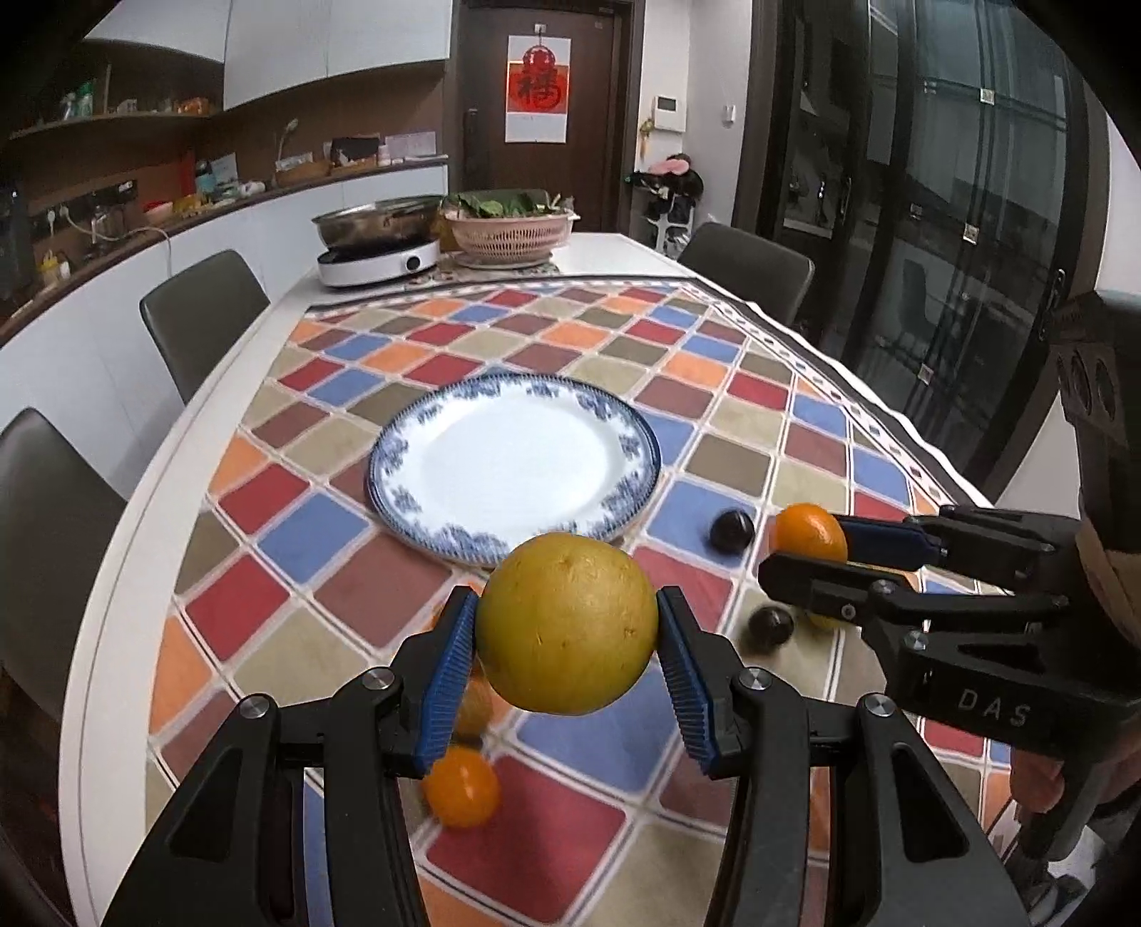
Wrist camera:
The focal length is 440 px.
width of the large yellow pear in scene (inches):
1.8
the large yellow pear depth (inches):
3.8
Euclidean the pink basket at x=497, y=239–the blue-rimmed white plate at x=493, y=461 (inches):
21.7
